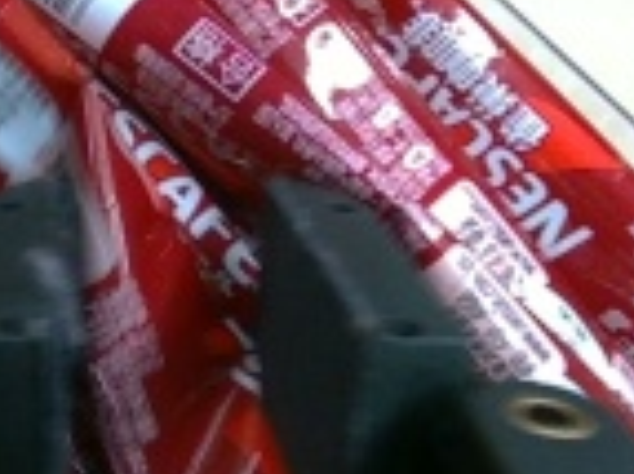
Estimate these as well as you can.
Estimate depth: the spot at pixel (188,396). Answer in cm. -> 9.0 cm.
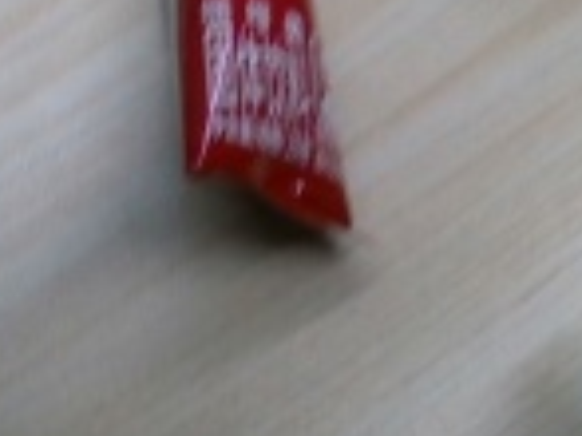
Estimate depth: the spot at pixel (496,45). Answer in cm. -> 12.3 cm.
